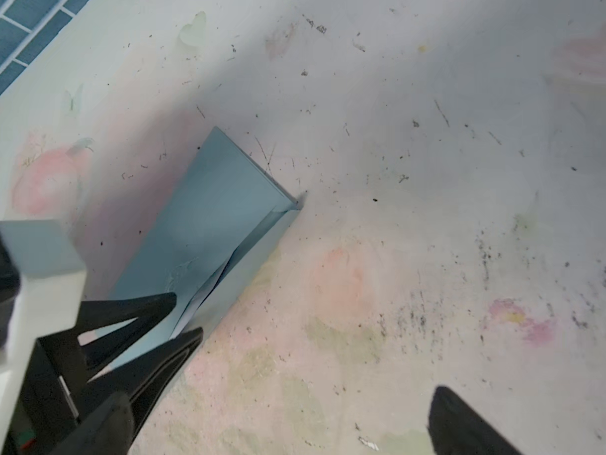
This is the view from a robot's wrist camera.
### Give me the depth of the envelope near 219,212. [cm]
26.9cm

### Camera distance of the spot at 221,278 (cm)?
26.0cm

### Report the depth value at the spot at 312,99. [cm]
24.3cm

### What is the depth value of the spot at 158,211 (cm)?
29.9cm

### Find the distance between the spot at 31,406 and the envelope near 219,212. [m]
0.163m

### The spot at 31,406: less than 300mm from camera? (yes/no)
yes

